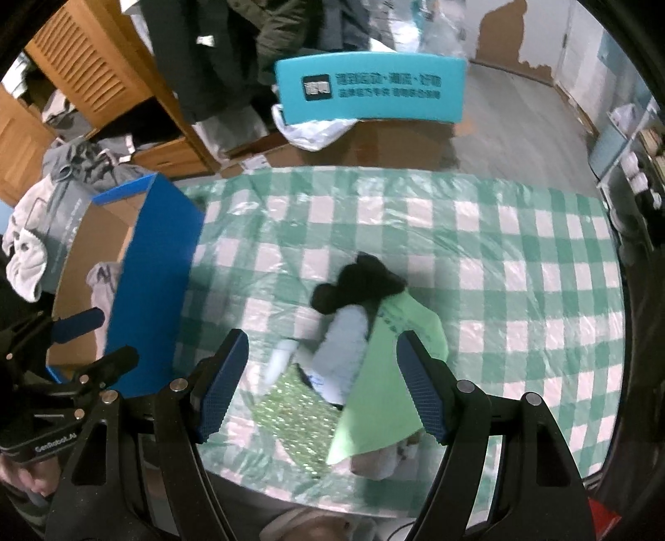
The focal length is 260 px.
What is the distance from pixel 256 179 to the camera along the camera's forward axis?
0.33 metres

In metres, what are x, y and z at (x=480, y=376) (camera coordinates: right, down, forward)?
(0.167, 0.112, 0.215)

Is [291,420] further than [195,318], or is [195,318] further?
[195,318]

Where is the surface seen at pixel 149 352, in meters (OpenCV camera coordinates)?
(-0.200, 0.097, 0.237)

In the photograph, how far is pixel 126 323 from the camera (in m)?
0.21

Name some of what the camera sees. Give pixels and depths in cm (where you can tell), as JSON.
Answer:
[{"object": "light green cloth", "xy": [387, 383], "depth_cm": 20.2}, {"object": "black sock", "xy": [358, 283], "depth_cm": 24.2}, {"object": "wooden cabinet", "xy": [92, 79]}, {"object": "green checked tablecloth", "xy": [499, 258], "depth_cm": 24.6}, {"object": "pale blue sock", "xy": [345, 353], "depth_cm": 22.0}]

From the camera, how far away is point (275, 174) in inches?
12.68

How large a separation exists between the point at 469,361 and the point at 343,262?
17.6 cm

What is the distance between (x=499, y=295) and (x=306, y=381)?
0.23m

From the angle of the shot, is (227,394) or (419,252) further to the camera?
(419,252)

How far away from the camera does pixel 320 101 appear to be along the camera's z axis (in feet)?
1.31

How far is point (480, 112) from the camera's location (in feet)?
2.53

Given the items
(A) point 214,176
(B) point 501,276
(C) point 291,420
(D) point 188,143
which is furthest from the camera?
(A) point 214,176

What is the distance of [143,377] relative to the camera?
22.3cm

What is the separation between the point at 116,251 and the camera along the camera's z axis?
372mm

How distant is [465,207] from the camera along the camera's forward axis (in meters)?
0.27

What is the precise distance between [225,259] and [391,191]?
0.22m

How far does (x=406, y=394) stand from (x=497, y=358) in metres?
0.12
